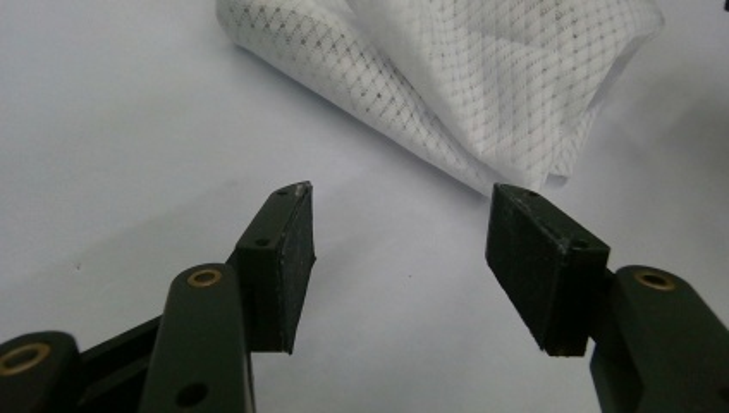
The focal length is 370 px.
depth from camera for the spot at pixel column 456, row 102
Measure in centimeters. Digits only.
16.7
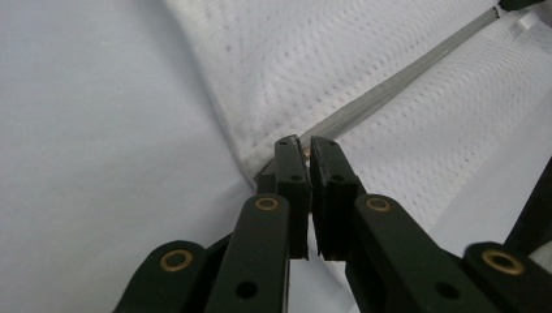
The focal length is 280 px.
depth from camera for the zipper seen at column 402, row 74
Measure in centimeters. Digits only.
18.3
